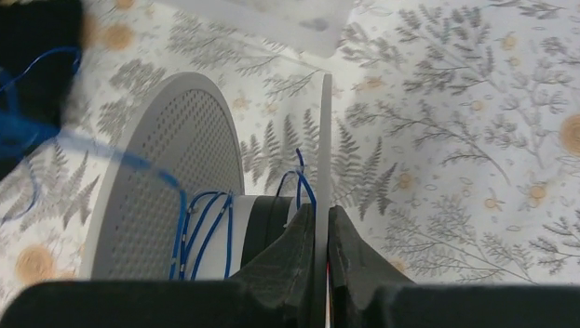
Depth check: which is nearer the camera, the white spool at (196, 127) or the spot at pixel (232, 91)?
the white spool at (196, 127)

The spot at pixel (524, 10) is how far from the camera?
358 mm

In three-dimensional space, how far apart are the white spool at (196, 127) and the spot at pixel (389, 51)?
251 mm

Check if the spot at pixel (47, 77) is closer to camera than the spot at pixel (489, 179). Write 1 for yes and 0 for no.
0

